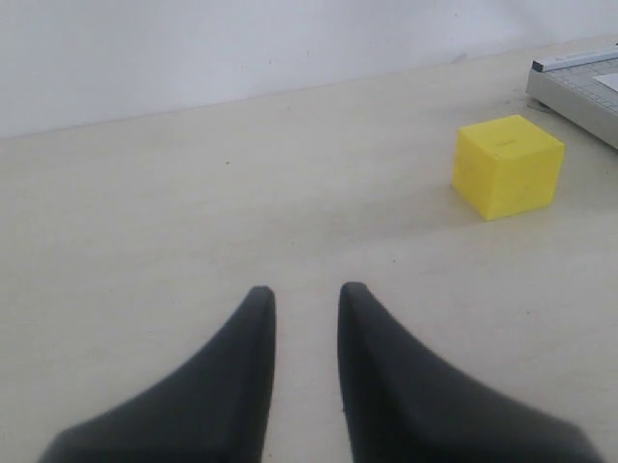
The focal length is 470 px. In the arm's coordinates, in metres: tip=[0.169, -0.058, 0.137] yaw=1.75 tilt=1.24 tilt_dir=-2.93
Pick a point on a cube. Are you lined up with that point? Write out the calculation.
Cube: pixel (507, 167)
Where the gripper would land if lowered straight down: below the image
Gap right in the image ≈ 0.146 m
Gap up in the image ≈ 0.242 m
Image right, in the arm's axes = (cos(yaw), sin(yaw)) = (cos(1.75), sin(1.75)) = (-0.178, 0.984)
Image up, in the arm's axes = (-sin(yaw), cos(yaw)) = (-0.984, -0.178)
Move = gap right · image right + gap up · image up = 0.146 · (-0.178, 0.984) + 0.242 · (-0.984, -0.178) = (-0.264, 0.101) m
New position = tip + move = (0.169, -0.058) + (-0.264, 0.101) = (-0.095, 0.043) m
Length of the move = √((-0.264)² + 0.101²) = 0.283 m
Lined up (within 0.02 m)? 0.283 ≥ 0.02, so no
